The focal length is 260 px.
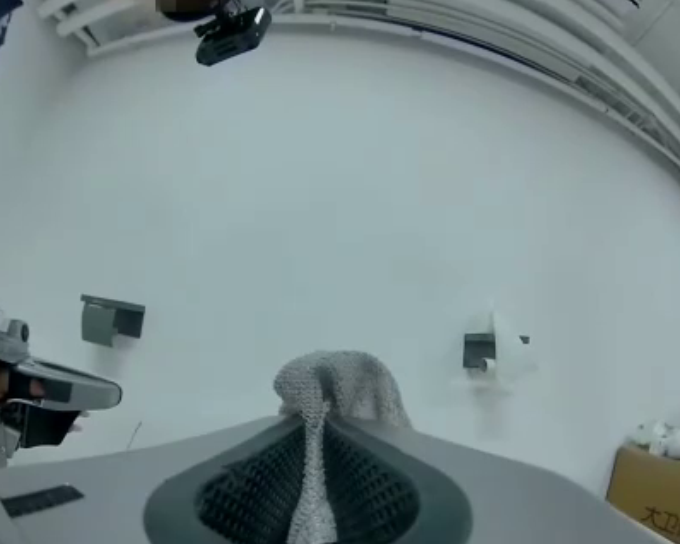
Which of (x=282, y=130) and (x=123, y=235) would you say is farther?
(x=282, y=130)

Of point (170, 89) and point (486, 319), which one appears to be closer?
point (486, 319)

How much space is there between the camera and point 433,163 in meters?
0.928

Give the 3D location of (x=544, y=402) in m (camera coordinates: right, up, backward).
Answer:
(0.724, -0.441, -0.727)

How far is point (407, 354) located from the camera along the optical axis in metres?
0.735

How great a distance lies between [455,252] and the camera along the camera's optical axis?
83.8cm

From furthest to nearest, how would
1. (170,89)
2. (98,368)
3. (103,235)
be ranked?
1. (170,89)
2. (103,235)
3. (98,368)

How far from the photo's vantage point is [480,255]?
0.845m

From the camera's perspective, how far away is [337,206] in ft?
2.764

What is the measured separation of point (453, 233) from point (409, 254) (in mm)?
187

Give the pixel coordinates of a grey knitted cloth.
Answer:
(335, 390)

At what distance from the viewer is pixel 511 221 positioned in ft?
2.945

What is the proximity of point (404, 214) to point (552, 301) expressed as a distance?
0.650 meters

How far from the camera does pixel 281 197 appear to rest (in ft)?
2.735

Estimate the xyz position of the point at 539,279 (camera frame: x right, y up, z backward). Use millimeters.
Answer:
(737, -20, -847)

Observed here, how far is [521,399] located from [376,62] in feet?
4.996

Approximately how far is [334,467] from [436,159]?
1.054 metres

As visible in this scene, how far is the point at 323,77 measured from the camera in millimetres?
1012
